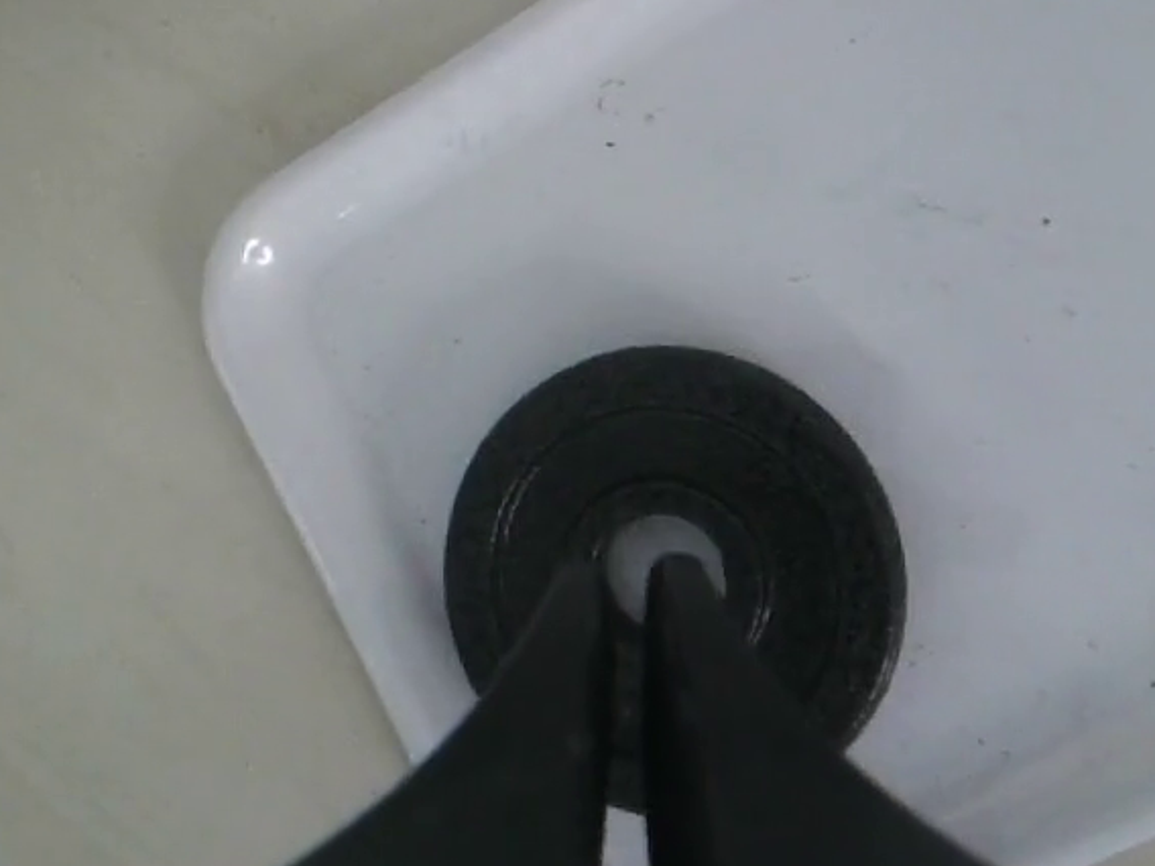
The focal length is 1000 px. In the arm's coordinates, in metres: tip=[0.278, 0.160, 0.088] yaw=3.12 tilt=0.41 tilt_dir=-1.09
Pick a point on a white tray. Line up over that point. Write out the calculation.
White tray: pixel (950, 171)
Going straight down, the gripper lands at: (703, 524)
Error right in the picture ≈ 0.047 m
Error up in the picture ≈ 0.072 m
Picture right, in the arm's axes = (cos(yaw), sin(yaw)) = (cos(3.12), sin(3.12)) = (-1.000, 0.022)
Picture up, in the arm's axes = (-sin(yaw), cos(yaw)) = (-0.022, -1.000)
Move = error right × picture right + error up × picture up = 0.047 × (-1.000, 0.022) + 0.072 × (-0.022, -1.000) = (-0.049, -0.071) m
Goal = tip + move = (0.278, 0.160) + (-0.049, -0.071) = (0.229, 0.089) m
Length of the move = √((-0.049)² + (-0.071)²) = 0.086 m
Lined up before moving (within 0.02 m)? 0.086 ≥ 0.02, so no
